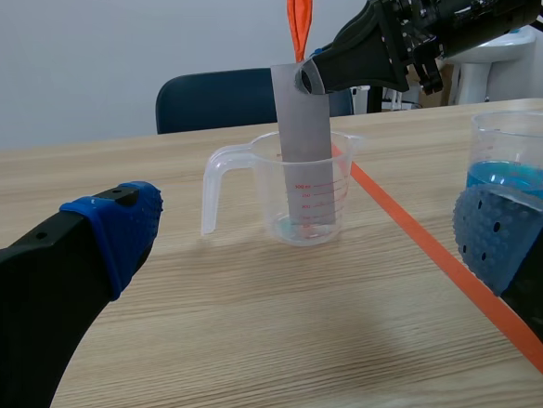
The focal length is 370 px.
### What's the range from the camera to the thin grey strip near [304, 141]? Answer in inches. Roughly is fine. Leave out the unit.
11

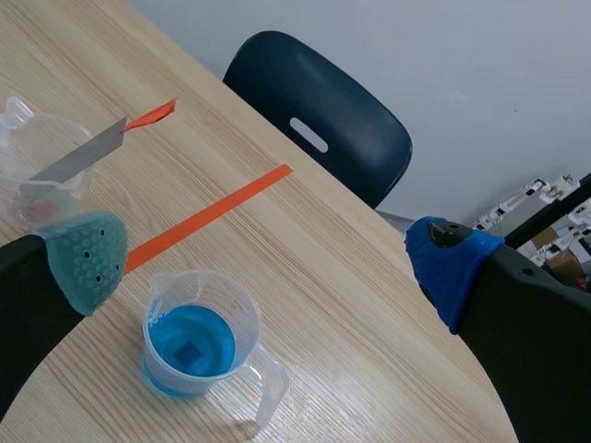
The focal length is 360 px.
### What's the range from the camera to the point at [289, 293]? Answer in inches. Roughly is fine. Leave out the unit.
17

